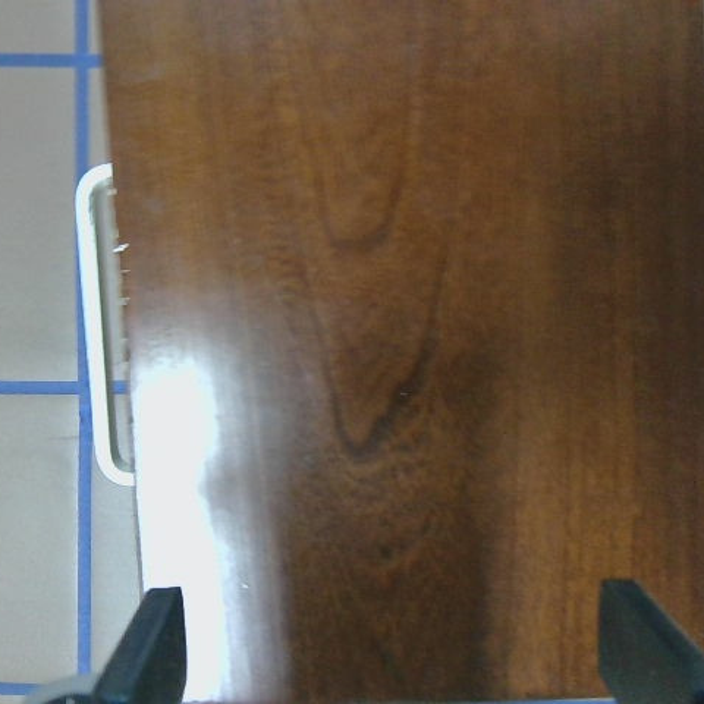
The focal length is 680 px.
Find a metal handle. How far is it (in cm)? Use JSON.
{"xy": [97, 182], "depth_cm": 37.7}
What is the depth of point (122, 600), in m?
0.522
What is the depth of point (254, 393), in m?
0.301
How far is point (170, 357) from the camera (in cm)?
29.7
